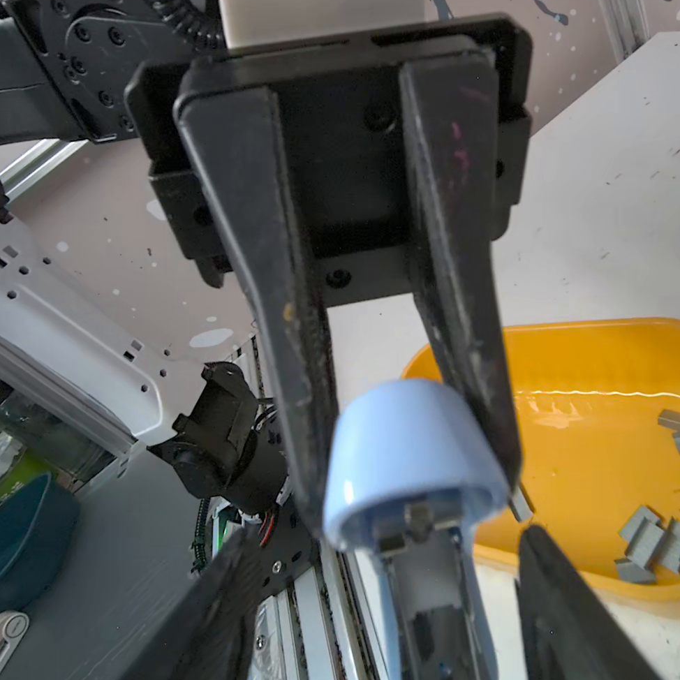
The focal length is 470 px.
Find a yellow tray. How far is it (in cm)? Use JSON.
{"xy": [597, 375], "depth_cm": 36.1}
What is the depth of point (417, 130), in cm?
9.4
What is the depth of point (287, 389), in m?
0.073
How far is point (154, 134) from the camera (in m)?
0.112
